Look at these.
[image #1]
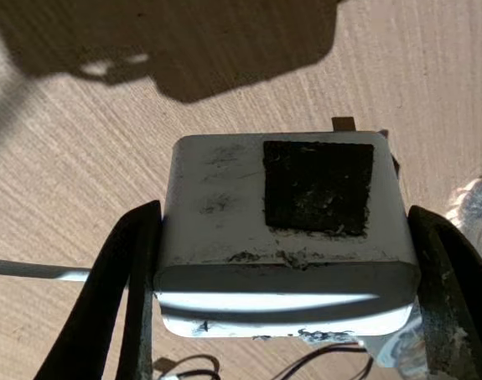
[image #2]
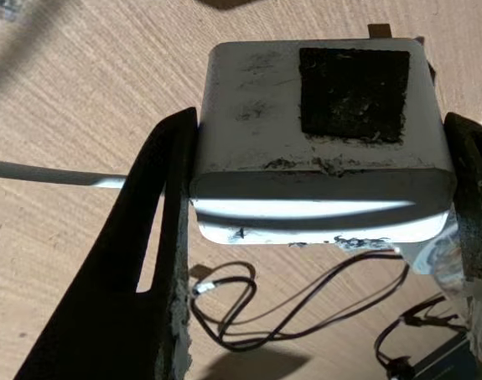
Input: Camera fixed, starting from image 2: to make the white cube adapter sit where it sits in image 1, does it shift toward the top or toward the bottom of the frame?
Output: Toward the bottom.
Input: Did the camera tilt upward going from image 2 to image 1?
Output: Yes.
